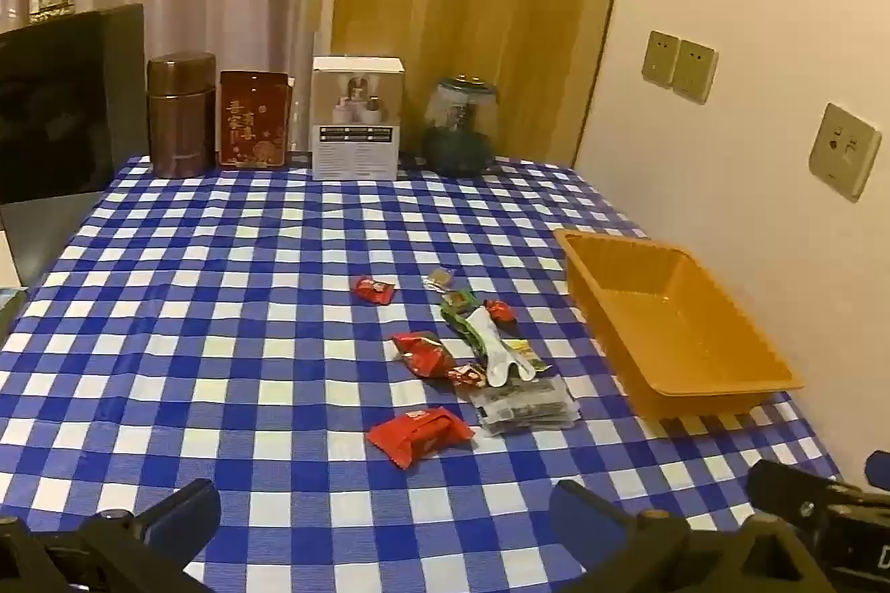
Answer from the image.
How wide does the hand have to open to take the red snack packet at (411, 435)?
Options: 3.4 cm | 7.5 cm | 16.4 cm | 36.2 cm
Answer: 3.4 cm
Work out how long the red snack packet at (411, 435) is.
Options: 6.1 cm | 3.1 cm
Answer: 6.1 cm
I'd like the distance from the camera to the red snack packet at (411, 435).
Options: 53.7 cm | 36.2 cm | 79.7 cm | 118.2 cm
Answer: 36.2 cm
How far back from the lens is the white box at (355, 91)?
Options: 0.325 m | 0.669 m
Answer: 0.669 m
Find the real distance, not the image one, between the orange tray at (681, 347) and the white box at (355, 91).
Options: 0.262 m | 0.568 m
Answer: 0.568 m
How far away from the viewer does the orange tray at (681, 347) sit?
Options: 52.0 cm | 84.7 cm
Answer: 52.0 cm
